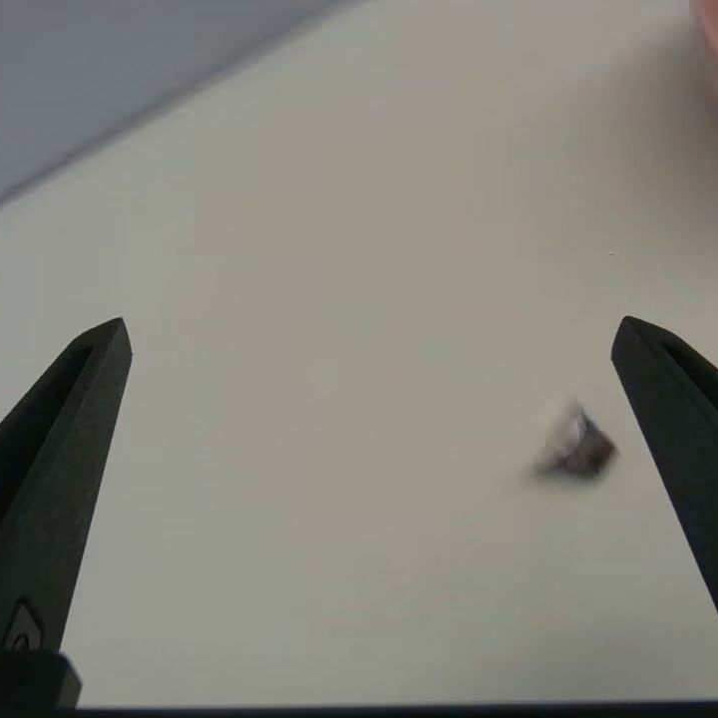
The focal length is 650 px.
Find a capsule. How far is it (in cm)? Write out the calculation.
Pixel: (574, 451)
Endpoints: (550, 434), (604, 469)
Size in the image = √((604 − 550)² + (469 − 434)²) = 64 px
Actual size ≈ 2.9 cm
Depth = focal length × actual size / size in the image = 650 × 2.9 / 64 = 29.5 cm
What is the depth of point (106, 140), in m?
0.452
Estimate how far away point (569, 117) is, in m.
0.349
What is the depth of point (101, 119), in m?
0.435
